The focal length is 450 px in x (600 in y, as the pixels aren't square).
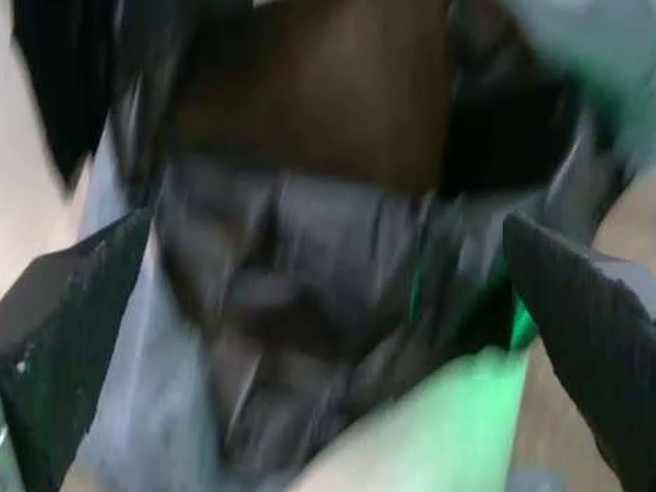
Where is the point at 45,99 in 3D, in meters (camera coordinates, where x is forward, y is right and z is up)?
(0.359, -0.238, 0.092)

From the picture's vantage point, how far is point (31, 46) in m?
0.338

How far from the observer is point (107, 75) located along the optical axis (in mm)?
386

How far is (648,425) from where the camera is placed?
0.279 feet

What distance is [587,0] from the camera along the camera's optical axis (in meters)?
0.241

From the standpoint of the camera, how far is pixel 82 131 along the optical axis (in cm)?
38.6

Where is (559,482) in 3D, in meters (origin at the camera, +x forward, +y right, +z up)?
(0.401, 0.192, -0.148)

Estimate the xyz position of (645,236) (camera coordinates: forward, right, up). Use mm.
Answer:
(582, 382, 10)

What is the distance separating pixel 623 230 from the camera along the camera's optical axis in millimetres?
593

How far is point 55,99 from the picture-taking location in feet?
1.190

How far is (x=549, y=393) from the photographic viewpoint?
1.519ft

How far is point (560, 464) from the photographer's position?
415 millimetres
